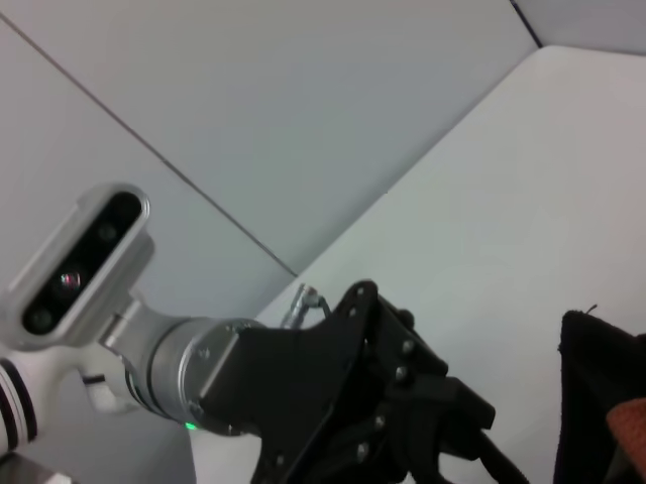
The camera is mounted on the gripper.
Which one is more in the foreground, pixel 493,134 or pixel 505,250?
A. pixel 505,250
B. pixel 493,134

A.

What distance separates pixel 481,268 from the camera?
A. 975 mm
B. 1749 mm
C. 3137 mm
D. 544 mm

D.

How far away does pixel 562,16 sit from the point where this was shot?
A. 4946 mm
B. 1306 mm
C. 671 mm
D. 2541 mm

C.

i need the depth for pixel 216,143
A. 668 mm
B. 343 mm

A.

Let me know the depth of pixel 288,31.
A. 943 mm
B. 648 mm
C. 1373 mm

B.

